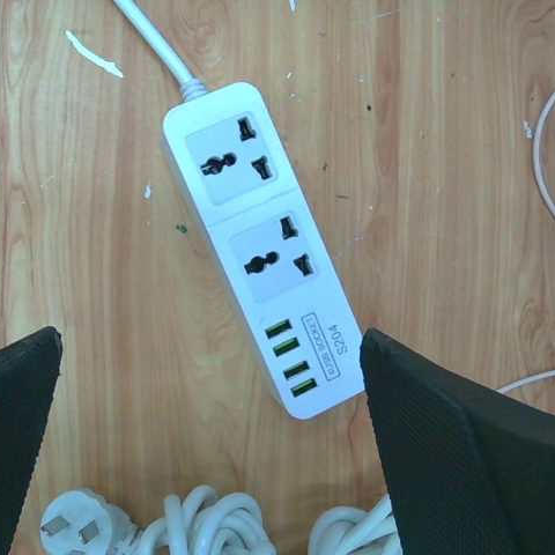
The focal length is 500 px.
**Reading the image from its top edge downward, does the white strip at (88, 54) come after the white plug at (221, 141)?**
No.

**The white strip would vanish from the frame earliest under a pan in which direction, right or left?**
Right.

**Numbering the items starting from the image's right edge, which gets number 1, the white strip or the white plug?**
The white plug.

